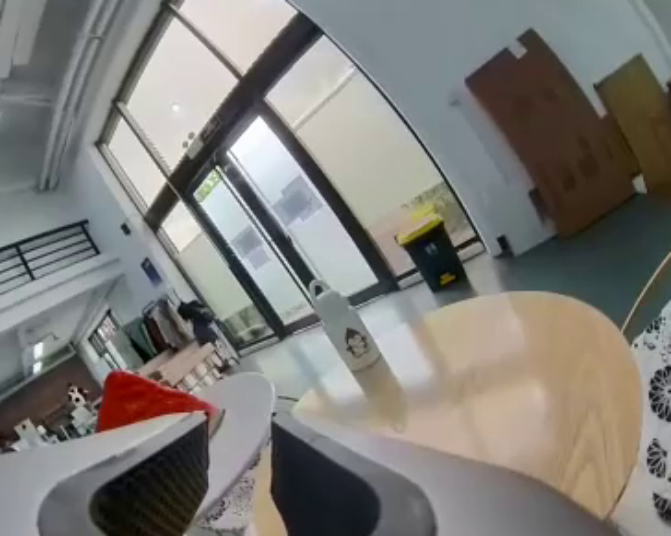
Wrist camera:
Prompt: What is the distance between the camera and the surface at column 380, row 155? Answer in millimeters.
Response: Its depth is about 2554 mm.

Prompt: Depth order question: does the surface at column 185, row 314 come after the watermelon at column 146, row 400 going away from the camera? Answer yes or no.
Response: yes

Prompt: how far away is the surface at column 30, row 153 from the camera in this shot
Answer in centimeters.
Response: The surface at column 30, row 153 sits about 280.6 cm away.

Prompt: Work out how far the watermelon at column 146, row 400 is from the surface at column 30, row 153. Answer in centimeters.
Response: approx 618.6 cm

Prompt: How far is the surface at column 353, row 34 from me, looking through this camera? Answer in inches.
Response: 76.2 in or so.

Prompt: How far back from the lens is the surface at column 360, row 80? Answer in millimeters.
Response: About 2333 mm.

